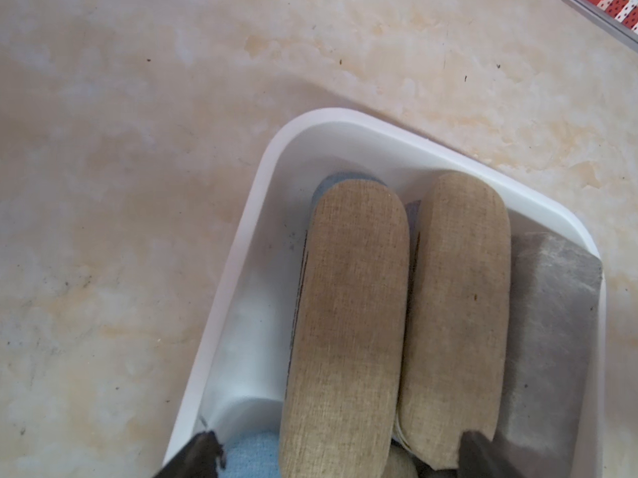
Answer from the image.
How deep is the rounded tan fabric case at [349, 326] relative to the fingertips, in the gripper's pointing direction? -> around 78 mm
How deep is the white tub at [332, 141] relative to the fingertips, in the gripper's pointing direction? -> around 154 mm
